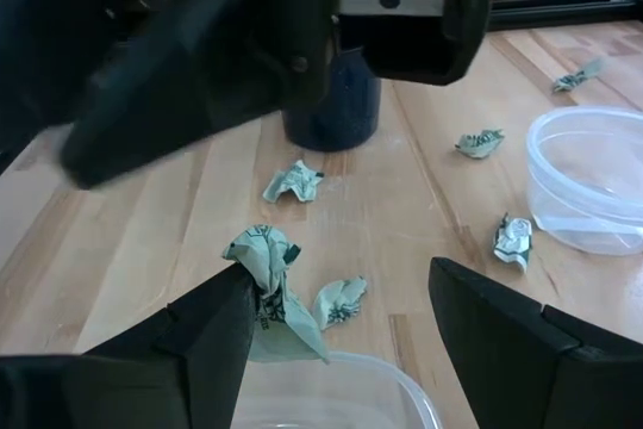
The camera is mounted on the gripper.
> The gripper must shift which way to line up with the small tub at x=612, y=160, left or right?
right
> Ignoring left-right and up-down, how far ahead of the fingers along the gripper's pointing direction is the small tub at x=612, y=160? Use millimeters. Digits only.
185
